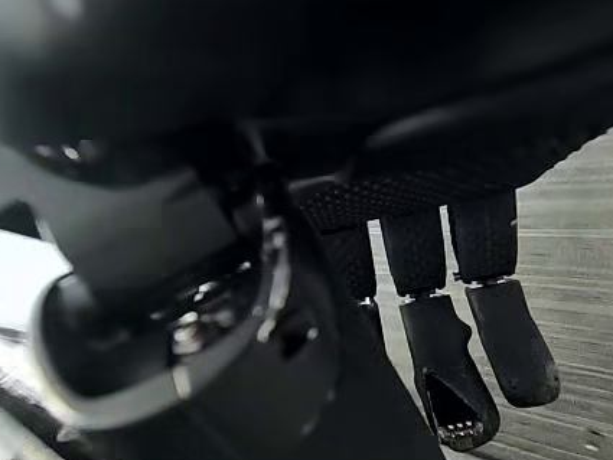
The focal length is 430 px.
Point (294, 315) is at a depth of 6.1 cm.
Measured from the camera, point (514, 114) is 7.5 cm away.
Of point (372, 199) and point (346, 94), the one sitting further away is point (372, 199).
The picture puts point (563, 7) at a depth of 6.0 cm.
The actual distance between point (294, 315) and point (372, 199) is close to 4.7 cm.
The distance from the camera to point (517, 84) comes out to 6.9 cm.
